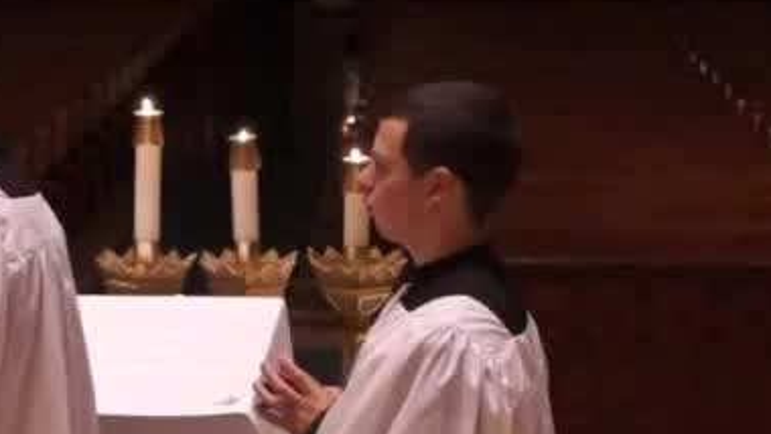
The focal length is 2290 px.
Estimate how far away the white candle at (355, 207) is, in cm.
427.7
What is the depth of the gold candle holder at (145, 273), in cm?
468.4
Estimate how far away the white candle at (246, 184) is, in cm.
452.0
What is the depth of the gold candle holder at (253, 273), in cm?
460.9
